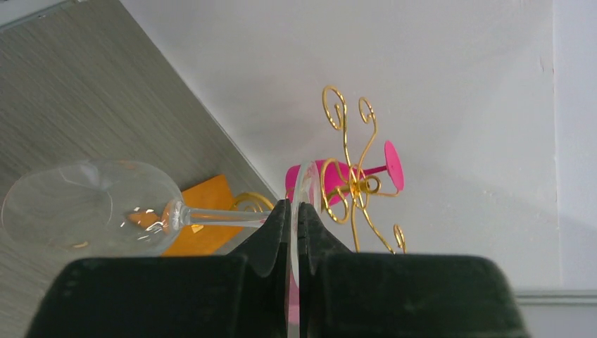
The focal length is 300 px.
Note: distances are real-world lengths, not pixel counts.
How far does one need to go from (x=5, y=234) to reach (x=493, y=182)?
0.80 metres

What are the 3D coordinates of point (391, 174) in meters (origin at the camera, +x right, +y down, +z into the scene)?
(0.129, 0.007, 0.419)

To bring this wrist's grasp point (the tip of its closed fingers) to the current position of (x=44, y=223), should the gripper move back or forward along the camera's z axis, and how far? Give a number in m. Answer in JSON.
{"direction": "forward", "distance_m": 0.047}

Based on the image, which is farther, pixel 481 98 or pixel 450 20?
pixel 481 98

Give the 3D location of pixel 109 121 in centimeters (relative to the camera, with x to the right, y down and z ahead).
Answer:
(-28.2, -7.2, 45.0)

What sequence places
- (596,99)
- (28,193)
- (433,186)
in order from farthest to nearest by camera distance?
1. (433,186)
2. (596,99)
3. (28,193)

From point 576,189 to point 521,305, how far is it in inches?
17.33

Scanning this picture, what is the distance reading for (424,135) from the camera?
595mm

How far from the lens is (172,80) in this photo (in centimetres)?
57.0

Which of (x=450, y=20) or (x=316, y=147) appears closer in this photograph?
(x=450, y=20)

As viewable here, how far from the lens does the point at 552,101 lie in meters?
0.51

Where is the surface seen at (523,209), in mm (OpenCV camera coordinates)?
(500, 88, 668)

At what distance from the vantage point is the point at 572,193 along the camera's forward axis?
61.5 cm

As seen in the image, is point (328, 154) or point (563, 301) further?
point (563, 301)

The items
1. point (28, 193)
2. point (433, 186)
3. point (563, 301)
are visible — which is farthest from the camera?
point (563, 301)

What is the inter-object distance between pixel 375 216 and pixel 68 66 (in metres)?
0.69

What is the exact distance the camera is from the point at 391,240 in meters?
0.84

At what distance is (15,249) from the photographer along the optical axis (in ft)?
1.08

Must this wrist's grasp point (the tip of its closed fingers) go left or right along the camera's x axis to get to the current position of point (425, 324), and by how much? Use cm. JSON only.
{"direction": "right", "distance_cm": 1.6}

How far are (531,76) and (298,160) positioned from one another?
45.4 centimetres

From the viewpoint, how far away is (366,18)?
0.47m

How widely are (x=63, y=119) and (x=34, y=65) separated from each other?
0.07 meters

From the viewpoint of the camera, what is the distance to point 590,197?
2.009 ft

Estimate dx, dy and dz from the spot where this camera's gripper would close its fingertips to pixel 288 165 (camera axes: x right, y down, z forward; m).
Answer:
(-0.021, -0.029, 0.572)

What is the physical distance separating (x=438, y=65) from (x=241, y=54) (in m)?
0.34

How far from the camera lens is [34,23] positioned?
1.293ft

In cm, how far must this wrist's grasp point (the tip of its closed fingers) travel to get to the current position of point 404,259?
11.6
